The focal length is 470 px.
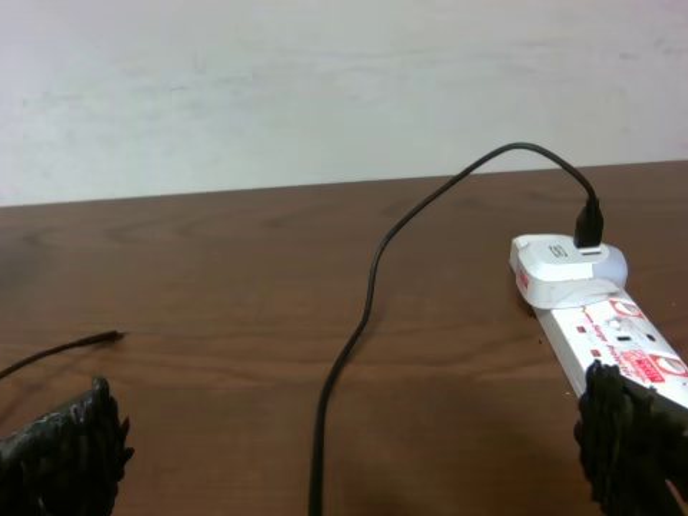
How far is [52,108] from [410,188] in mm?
466

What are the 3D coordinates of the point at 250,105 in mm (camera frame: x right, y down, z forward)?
(-115, -188, 570)

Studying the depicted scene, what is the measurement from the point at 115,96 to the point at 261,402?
0.46m

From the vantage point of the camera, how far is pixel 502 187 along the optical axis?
0.56 m

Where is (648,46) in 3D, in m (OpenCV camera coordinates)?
(0.344, -0.239, 0.522)

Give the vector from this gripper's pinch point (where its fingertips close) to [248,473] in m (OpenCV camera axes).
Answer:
(-0.054, 0.091, 0.174)

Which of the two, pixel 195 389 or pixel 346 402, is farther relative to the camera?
pixel 195 389

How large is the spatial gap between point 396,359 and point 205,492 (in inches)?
5.94

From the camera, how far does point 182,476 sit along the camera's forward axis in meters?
0.27

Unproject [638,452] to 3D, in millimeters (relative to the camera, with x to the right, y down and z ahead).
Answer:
(51, 34, 80)

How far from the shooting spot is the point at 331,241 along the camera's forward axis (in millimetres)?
491

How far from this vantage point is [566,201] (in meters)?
0.52

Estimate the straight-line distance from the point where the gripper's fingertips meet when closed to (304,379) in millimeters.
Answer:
241

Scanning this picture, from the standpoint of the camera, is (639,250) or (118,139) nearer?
(639,250)

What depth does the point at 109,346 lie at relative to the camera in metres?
0.38

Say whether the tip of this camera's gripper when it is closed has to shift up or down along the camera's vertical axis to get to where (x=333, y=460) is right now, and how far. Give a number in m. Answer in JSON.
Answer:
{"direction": "down", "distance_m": 0.084}

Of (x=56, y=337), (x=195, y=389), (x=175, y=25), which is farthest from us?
(x=175, y=25)

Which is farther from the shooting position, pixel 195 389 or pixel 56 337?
pixel 56 337

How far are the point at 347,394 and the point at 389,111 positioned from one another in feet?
1.23

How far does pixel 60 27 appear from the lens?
0.53 metres

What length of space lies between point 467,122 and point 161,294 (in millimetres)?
404

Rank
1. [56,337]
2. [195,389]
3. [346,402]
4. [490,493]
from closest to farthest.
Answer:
[490,493], [346,402], [195,389], [56,337]

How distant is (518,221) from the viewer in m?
0.49

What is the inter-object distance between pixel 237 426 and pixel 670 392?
0.840ft

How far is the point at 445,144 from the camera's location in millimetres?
585

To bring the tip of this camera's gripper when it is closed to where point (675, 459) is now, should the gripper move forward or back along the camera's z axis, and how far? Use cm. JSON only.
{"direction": "back", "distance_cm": 2.4}

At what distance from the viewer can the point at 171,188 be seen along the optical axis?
63.2 cm
